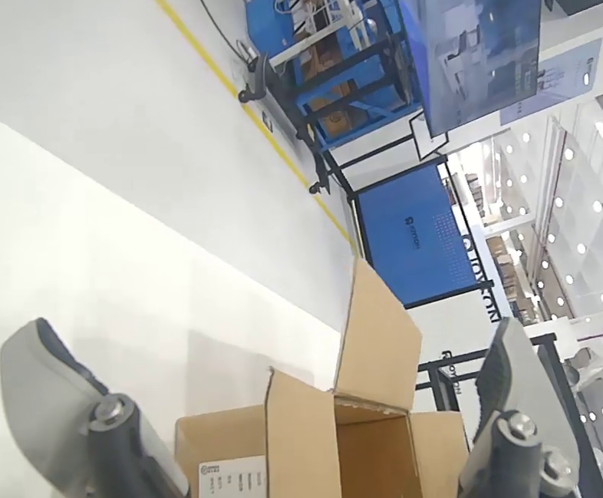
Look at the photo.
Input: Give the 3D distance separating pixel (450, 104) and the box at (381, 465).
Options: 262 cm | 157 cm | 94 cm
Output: 262 cm
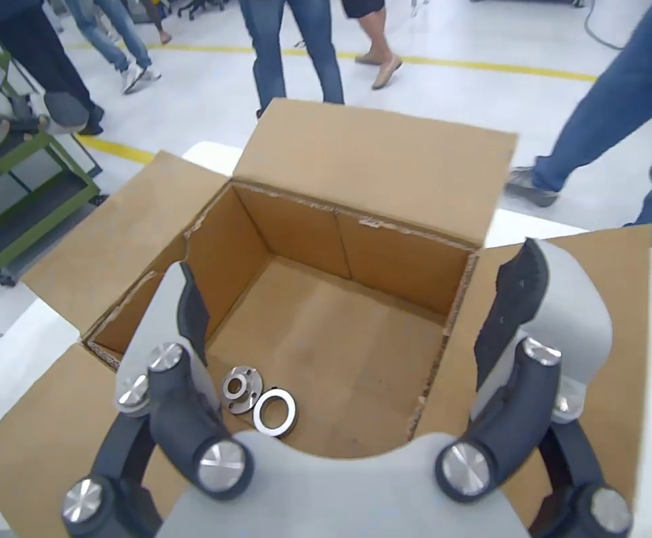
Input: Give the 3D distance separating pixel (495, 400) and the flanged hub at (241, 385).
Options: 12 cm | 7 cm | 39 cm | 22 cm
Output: 39 cm
